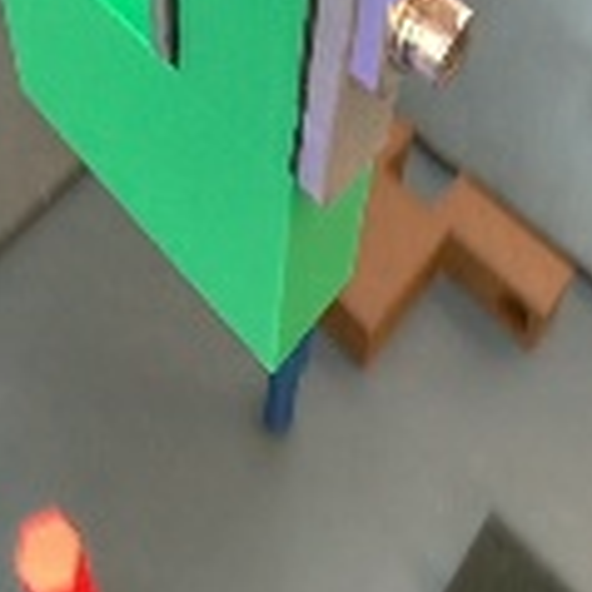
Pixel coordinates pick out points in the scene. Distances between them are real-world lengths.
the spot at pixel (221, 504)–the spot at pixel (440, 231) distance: 16 cm
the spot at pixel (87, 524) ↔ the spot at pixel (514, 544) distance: 20 cm
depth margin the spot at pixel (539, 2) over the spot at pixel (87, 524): 7 cm
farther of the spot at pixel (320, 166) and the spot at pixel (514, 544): the spot at pixel (514, 544)
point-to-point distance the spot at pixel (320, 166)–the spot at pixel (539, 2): 35 cm
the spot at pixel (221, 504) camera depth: 39 cm
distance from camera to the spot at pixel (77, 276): 44 cm
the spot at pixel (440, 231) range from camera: 43 cm
